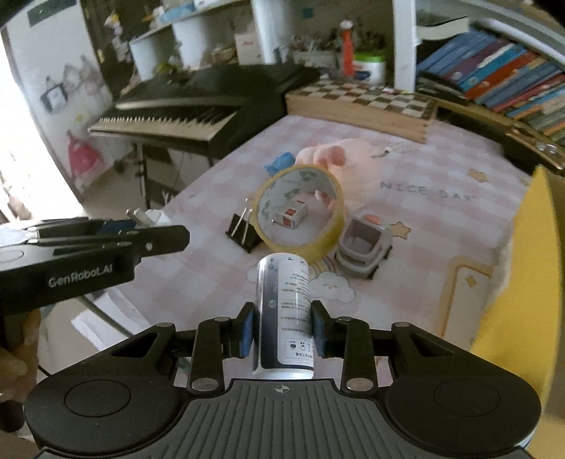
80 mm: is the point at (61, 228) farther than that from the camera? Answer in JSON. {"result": true}
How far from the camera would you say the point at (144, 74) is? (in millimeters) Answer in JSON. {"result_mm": 978}
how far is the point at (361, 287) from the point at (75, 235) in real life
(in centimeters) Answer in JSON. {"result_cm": 23.9}
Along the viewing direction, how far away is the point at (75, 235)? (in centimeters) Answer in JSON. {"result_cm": 13.9}
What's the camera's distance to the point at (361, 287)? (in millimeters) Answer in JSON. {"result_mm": 234}
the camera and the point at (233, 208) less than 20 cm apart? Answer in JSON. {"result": false}
